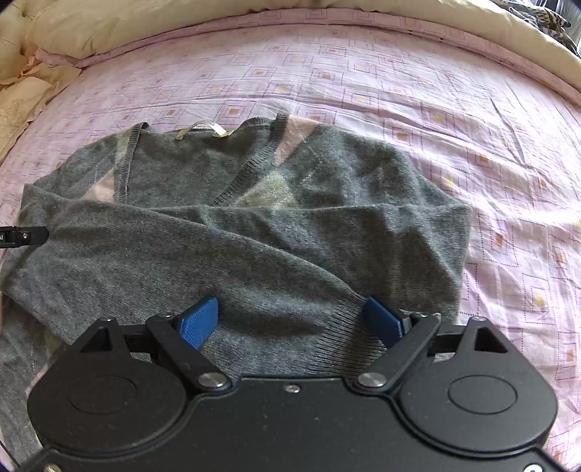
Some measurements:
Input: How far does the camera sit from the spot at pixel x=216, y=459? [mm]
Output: 34 millimetres
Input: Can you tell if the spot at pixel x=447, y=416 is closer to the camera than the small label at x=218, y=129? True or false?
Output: true
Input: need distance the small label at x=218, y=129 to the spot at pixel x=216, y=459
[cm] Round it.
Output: 23 centimetres
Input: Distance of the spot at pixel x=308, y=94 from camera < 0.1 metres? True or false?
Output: false
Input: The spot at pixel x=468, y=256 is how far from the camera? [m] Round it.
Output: 0.16 metres
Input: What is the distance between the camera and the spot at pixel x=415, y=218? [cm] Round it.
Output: 15 centimetres
